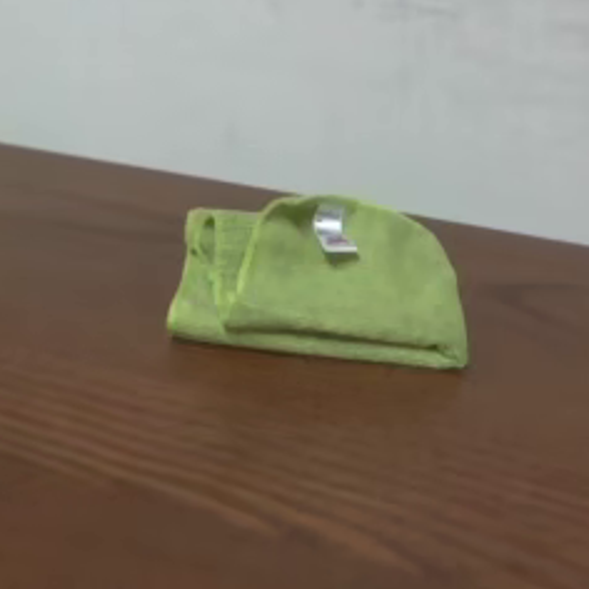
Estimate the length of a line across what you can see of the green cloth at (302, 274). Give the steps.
Physical size ~ 15.9 cm
Endpoints: (186, 262), (454, 290)
Size in the image = sqrt((454 - 186)**2 + (290 - 262)**2) = 269 px
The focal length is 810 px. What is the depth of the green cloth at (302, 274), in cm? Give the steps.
Distance from the camera = focal length * physical size / size in the image = 810 * 15.9 / 269 = 47.9 cm
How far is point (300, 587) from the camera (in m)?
0.32
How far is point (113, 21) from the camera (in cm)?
67.9
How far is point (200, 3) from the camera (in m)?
0.65
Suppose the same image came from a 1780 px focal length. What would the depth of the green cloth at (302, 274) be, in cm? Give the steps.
Distance from the camera = focal length * physical size / size in the image = 1780 * 15.9 / 269 = 105.2 cm
